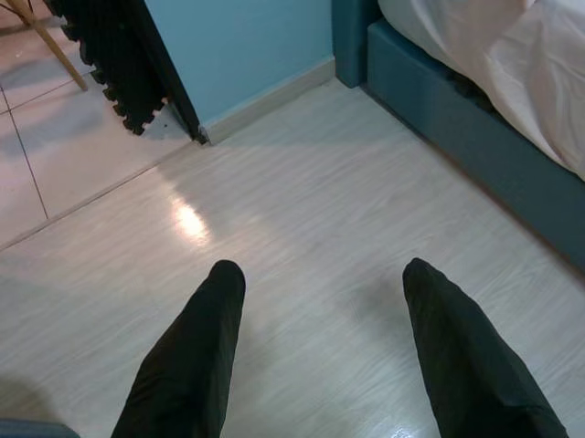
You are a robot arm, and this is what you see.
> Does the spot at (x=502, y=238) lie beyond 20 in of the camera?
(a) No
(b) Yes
b
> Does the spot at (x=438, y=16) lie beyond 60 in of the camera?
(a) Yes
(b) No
b
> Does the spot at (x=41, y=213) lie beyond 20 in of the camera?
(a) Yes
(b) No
a
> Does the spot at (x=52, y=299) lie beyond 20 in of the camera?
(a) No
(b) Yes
b
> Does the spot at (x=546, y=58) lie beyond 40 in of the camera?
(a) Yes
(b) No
b
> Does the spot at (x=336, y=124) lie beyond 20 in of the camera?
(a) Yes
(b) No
a
